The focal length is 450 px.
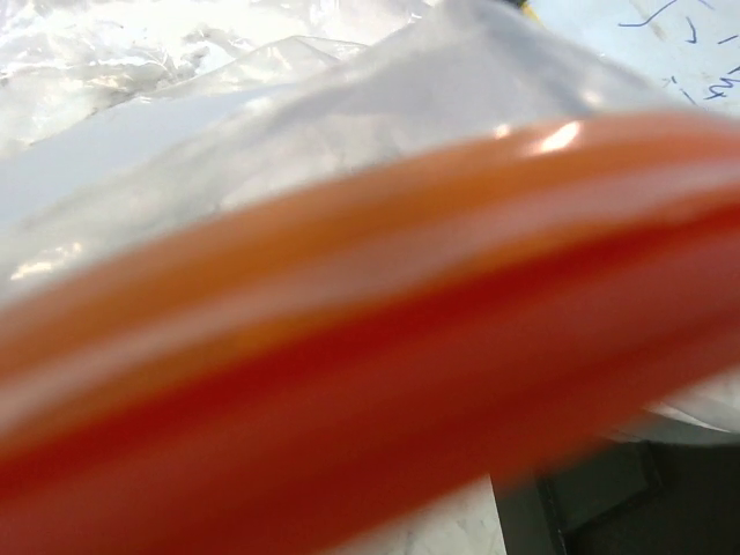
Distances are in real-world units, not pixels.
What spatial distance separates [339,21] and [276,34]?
4.9cm

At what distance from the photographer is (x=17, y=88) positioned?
16.6cm

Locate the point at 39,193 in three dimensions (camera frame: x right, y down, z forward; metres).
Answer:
(-0.115, -0.031, 0.154)

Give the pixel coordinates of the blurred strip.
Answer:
[348,348]

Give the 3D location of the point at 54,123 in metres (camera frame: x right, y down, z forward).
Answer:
(-0.119, -0.060, 0.168)

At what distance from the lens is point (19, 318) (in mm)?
133

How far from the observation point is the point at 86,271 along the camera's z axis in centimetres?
14.8

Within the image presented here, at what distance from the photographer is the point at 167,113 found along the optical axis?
190mm

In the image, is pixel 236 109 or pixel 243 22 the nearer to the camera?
pixel 236 109

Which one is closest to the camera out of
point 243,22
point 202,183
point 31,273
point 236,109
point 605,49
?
point 31,273

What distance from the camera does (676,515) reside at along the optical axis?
2.15 inches

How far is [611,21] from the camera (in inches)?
13.35

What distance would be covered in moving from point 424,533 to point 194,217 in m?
0.15

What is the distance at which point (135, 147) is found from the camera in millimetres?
176

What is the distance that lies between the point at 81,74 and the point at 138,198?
0.06m

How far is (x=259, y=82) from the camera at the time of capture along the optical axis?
0.730 ft

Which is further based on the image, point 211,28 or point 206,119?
point 211,28

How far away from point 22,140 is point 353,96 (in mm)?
147
